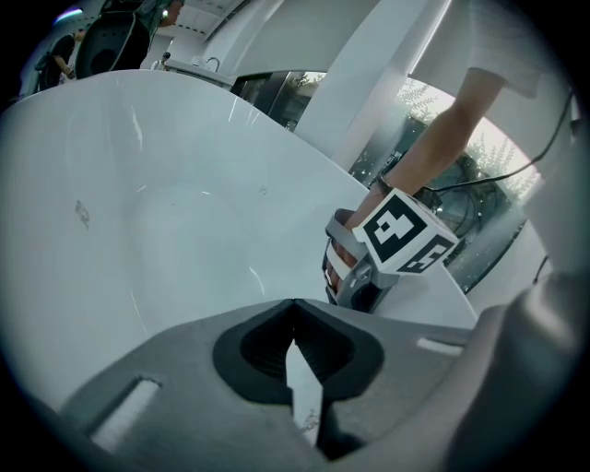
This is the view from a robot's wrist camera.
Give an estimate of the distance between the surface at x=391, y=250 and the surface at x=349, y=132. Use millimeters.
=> The distance is about 426 mm.
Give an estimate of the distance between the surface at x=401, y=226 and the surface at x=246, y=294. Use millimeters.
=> The distance is about 420 mm.
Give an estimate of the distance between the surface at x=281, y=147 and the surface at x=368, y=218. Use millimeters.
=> The distance is about 402 mm.
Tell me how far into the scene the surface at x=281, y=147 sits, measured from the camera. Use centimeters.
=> Roughly 41.4 cm from the viewpoint.
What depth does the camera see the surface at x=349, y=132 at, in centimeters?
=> It's roughly 36.2 cm from the lens.
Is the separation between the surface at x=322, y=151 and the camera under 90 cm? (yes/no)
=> yes
